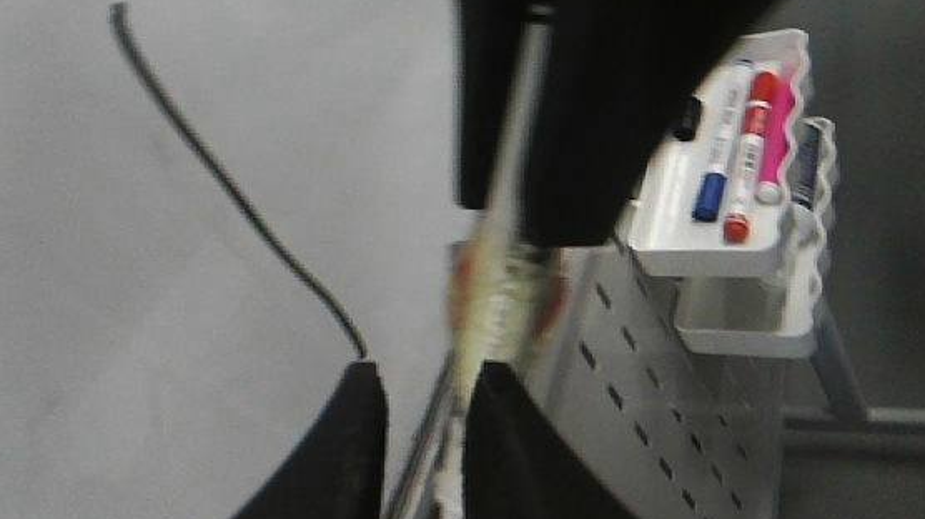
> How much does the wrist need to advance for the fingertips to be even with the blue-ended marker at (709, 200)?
37.9 centimetres
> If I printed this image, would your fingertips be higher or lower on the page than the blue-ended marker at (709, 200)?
lower
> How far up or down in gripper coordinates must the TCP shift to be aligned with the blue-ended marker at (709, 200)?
11.5 centimetres down
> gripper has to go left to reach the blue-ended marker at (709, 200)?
no
